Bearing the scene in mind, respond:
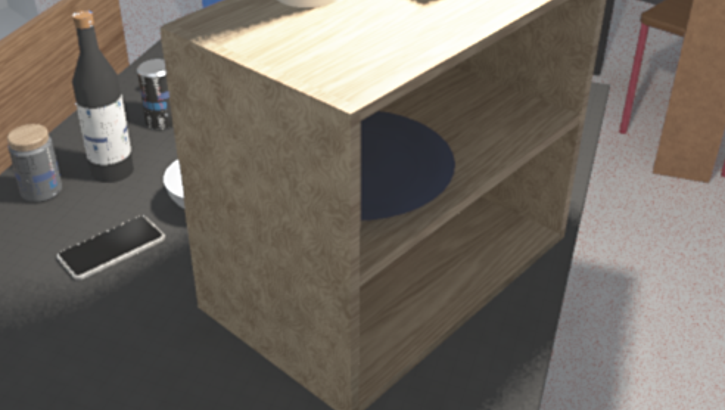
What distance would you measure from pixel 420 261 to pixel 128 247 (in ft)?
1.473

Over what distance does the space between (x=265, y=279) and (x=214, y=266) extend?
11.1 centimetres

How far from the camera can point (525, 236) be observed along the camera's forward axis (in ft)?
4.351

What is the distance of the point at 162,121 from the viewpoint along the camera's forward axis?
158.0 centimetres

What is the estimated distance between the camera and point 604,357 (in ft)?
7.587

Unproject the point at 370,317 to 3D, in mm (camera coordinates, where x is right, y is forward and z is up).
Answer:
(10, 1180, -154)

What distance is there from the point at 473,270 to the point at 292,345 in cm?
32.3

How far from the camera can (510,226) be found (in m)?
1.346

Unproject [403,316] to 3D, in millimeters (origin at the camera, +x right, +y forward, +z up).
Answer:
(54, 1184, -152)

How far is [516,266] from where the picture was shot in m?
1.271

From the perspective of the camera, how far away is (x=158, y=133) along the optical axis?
1586 mm

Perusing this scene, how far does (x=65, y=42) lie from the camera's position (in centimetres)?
184.3

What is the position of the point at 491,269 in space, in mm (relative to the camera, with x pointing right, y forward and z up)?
(185, 1265, -92)

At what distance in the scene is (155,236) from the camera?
132.4 centimetres

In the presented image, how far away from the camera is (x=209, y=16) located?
972mm

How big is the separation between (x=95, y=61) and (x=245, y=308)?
20.15 inches
